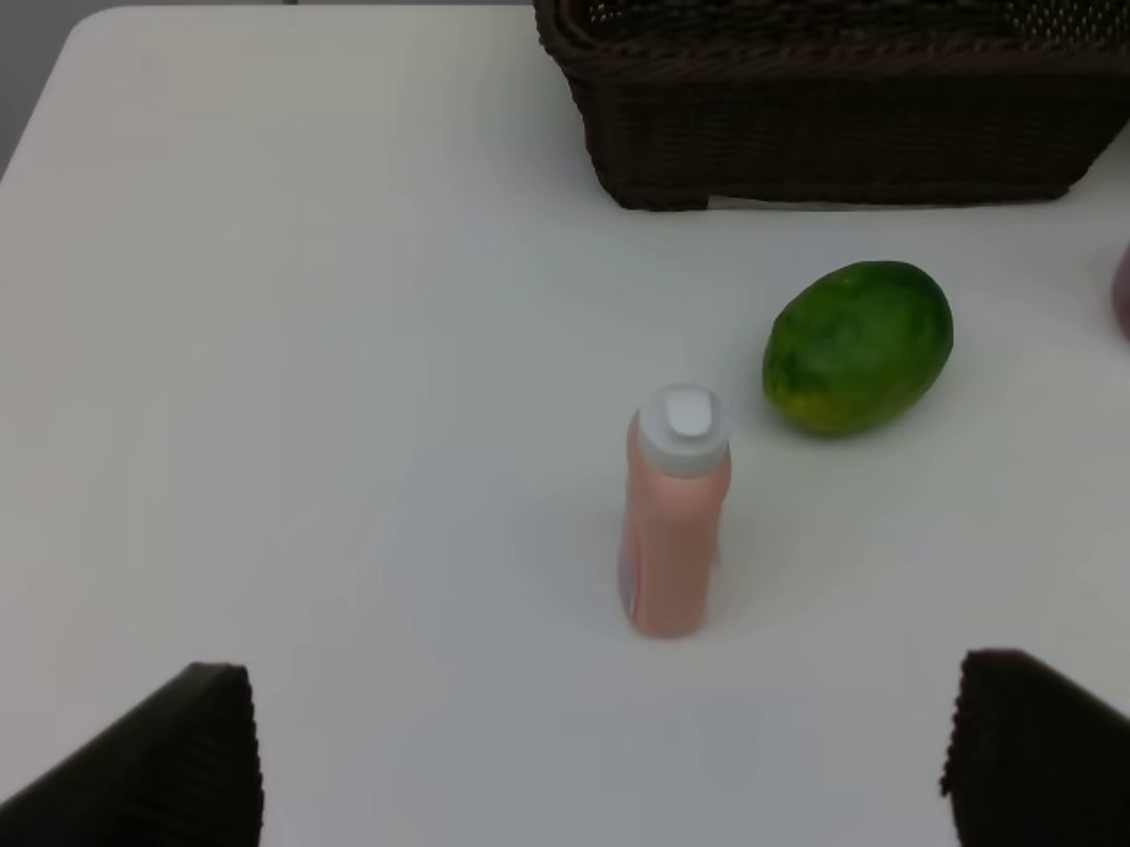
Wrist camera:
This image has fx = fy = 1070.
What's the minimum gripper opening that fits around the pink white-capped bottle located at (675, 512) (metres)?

About 0.031 m across.

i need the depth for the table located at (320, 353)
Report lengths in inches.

About 19.1 in from the camera.

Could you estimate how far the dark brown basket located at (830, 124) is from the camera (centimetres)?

48.9 cm or so.

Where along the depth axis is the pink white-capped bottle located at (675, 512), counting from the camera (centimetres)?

Close to 33.0 cm.

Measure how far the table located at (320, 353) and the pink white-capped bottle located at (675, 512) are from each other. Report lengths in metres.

Looks like 0.219 m.

